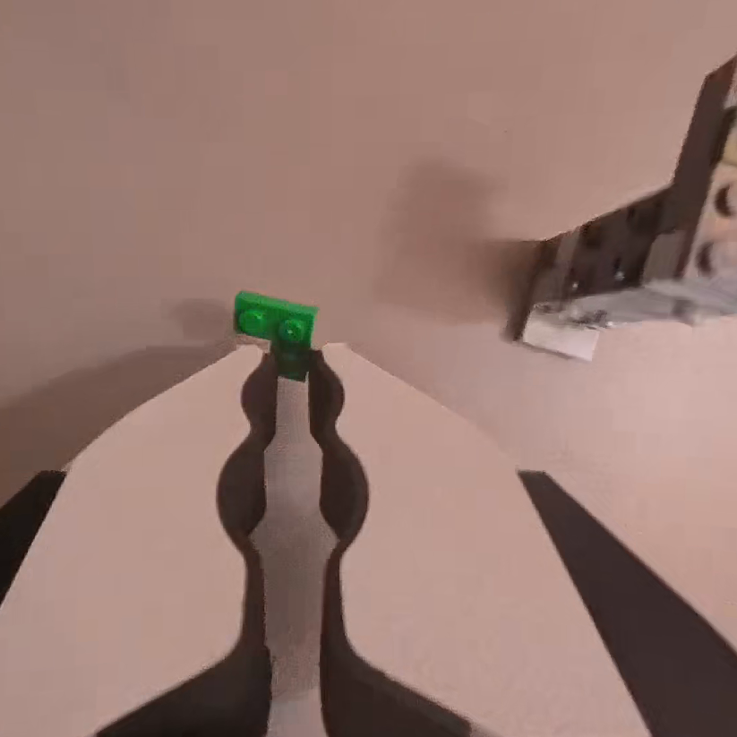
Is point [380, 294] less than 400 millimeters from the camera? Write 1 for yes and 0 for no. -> 1
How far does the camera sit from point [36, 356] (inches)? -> around 6.4 inches
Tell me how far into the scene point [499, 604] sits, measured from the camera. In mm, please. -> around 77 millimeters
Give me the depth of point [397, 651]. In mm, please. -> around 71 millimeters
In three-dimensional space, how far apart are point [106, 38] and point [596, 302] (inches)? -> around 4.8 inches
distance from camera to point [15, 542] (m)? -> around 0.079 meters
